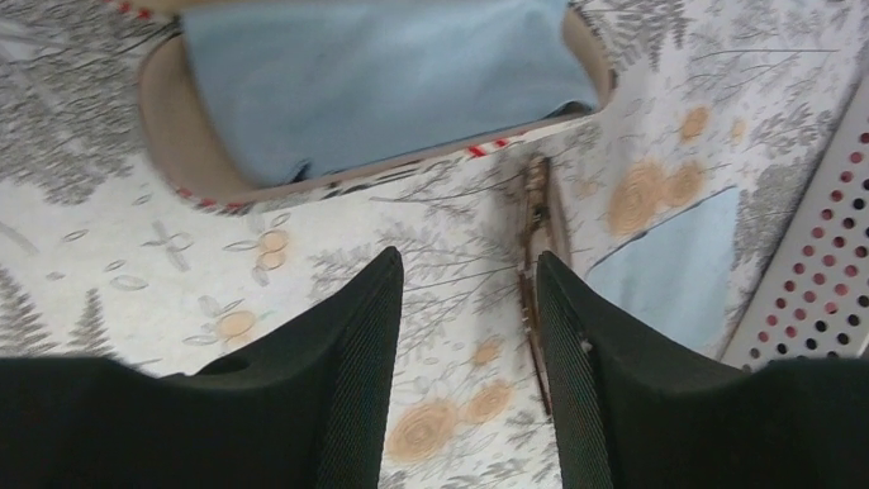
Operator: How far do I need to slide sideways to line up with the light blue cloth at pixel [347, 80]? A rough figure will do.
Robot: To be in line with the light blue cloth at pixel [347, 80], the fingertips should slide 4 cm left.
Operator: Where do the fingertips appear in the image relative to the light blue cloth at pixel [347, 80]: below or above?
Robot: The fingertips appear below the light blue cloth at pixel [347, 80] in the image.
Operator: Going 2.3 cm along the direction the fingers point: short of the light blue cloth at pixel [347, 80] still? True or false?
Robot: true
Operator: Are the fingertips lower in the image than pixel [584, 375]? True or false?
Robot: False.
